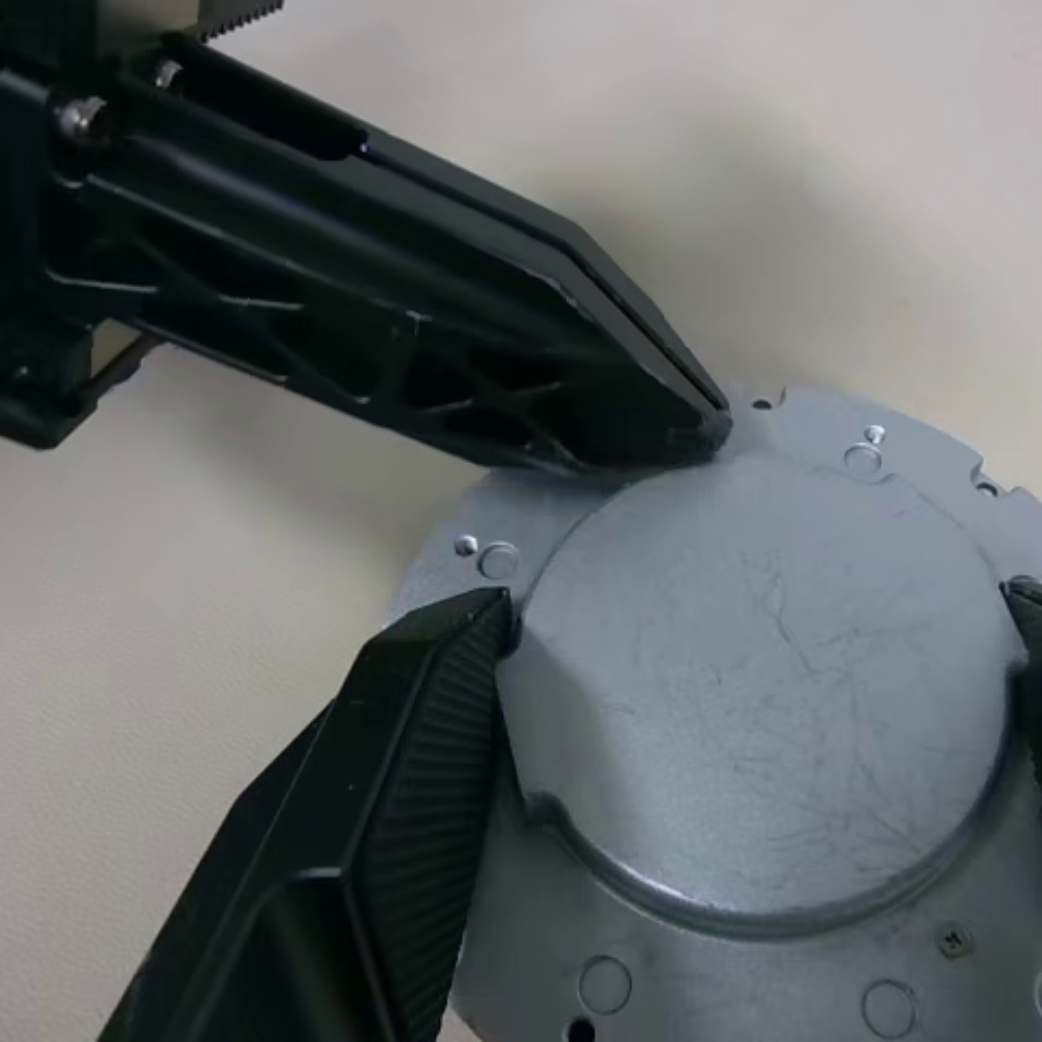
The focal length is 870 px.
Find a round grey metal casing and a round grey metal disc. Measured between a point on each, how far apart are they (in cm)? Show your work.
Round grey metal casing: pixel (767, 804), depth ≈ 8.4 cm
Round grey metal disc: pixel (754, 684), depth ≈ 9.1 cm
Difference in the image plane ≈ 1.0 cm
Depth difference = 9.1 - 8.4 = 0.7 cm
Straight-line distance = √(difference in the image plane² + depth difference²) = √(1.0² + 0.7²) = 1.2 cm
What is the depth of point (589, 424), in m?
0.101
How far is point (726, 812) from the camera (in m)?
0.083
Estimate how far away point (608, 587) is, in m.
0.097
